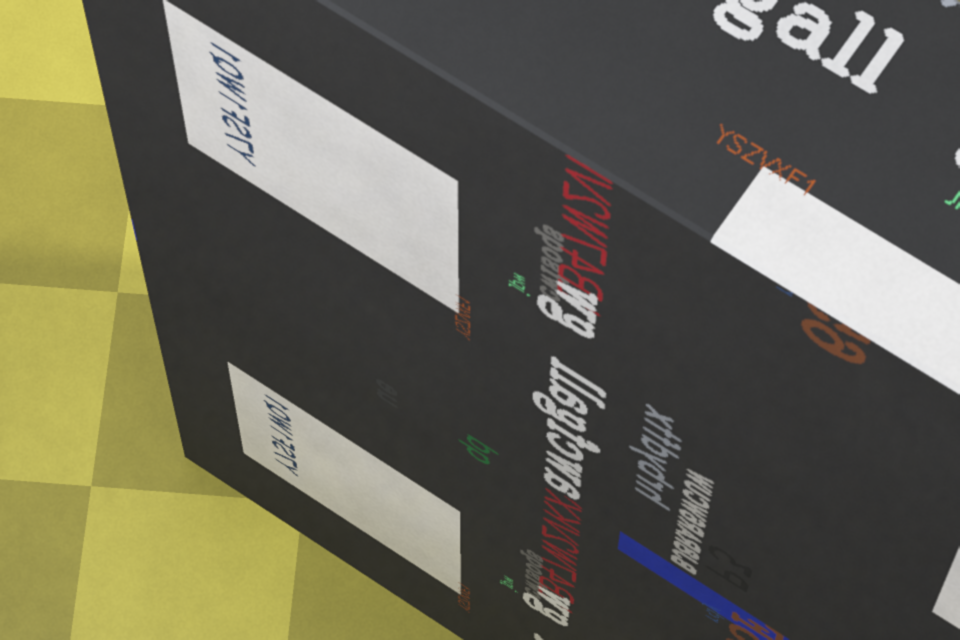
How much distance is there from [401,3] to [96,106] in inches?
12.37

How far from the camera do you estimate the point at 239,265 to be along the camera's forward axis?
2.052 ft

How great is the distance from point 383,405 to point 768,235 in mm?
173

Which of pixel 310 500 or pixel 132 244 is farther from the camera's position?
pixel 132 244

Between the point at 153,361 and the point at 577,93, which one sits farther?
the point at 153,361

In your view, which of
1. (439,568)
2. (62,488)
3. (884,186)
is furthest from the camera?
(62,488)

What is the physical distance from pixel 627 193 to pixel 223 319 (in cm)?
18.8

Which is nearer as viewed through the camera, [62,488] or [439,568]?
[439,568]

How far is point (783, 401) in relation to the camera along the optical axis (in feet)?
1.70

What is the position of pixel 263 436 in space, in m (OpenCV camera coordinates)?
(-0.047, 0.025, 0.711)

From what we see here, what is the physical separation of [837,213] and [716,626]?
16.2cm

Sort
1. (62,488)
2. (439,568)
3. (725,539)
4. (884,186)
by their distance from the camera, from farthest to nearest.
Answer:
1. (62,488)
2. (439,568)
3. (725,539)
4. (884,186)

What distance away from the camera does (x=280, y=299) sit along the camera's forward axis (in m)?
0.63

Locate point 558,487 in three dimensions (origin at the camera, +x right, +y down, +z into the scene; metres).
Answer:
(0.015, 0.032, 0.618)

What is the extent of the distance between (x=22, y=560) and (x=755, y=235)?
0.32 metres

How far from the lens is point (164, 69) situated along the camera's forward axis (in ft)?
1.85

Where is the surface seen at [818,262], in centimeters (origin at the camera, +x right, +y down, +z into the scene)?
(5.0, -0.9, 48.1)

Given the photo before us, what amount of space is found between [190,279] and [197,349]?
39 millimetres

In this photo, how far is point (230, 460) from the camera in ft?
2.44

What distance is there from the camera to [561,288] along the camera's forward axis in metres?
0.54

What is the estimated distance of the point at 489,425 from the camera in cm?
61.3

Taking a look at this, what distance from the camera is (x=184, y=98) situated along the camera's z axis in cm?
56.9

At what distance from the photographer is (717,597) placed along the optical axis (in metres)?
0.61
